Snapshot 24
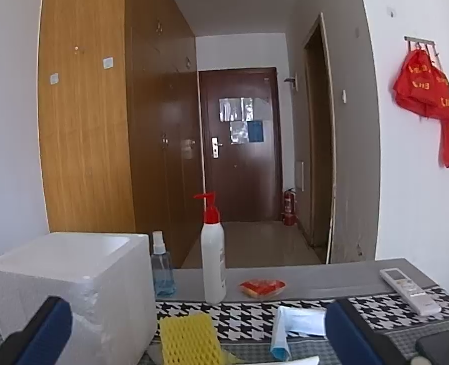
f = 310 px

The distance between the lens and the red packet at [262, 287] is 54.6 cm.
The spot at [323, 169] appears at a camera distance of 285.8 cm.
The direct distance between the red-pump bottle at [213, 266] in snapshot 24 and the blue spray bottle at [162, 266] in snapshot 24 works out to 10.6 cm.
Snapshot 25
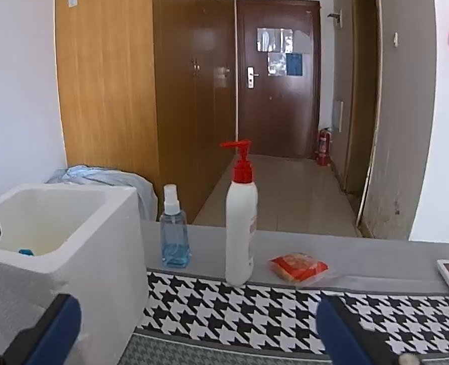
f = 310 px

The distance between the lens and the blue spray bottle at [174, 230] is 44.7 cm.
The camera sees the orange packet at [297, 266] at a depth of 42.7 cm.
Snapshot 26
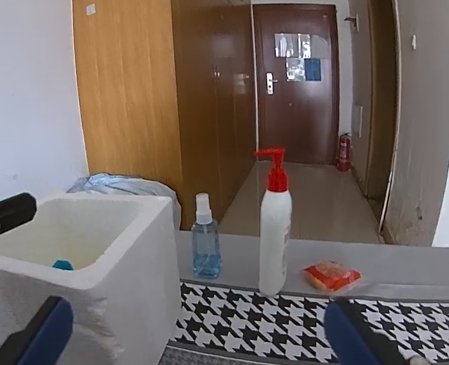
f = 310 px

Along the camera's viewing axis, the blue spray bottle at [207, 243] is 44.3 cm out.
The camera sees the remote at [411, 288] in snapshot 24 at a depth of 47.8 cm.
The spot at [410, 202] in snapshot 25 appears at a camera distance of 130.5 cm.
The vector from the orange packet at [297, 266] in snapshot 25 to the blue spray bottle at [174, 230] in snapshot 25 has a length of 18.9 cm.
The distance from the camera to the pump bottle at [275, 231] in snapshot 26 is 37.8 cm.
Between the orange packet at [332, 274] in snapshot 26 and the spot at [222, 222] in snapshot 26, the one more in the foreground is the orange packet at [332, 274] in snapshot 26.
